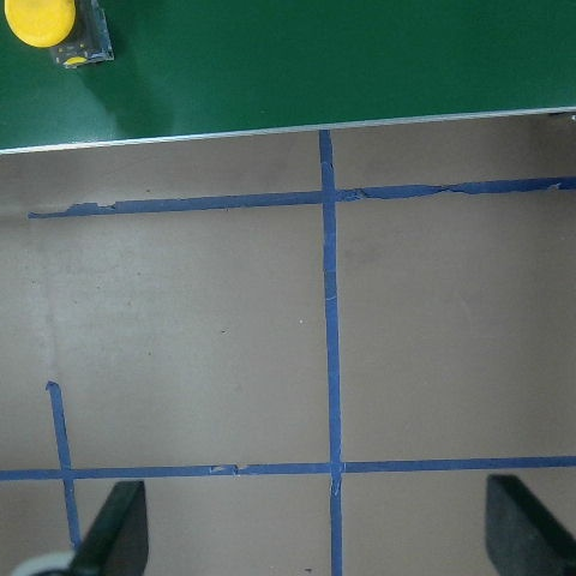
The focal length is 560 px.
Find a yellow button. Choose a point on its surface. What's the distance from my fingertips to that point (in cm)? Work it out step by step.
Where the fingertips would meet: pixel (312, 489), depth ≈ 16.0 cm
Yellow button: pixel (41, 23), depth ≈ 32.6 cm
Forward = object depth − fingertip depth = 32.6 − 16.0 = 16.6 cm
Right of the fingertips ≈ -14.6 cm
Down from the fingertips ≈ -21.3 cm
Straight-line distance = √(forward² + right² + down²) = √(16.6² + (-14.6)² + (-21.3)²) = 30.7 cm
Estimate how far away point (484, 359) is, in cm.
47.3
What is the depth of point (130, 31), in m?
0.36
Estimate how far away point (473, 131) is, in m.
0.44
